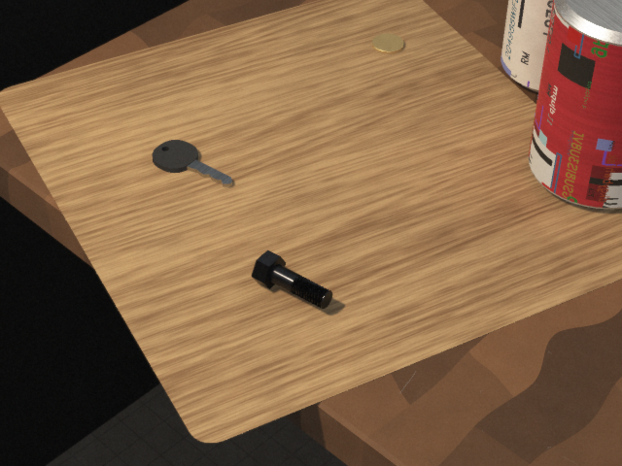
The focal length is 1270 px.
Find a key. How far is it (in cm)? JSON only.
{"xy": [186, 160], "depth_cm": 69.5}
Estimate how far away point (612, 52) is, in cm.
60.3
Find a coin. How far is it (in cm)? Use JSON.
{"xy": [388, 44], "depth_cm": 78.1}
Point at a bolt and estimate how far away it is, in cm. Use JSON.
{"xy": [289, 280], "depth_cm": 61.5}
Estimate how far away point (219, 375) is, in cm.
58.5
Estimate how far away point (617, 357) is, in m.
0.60
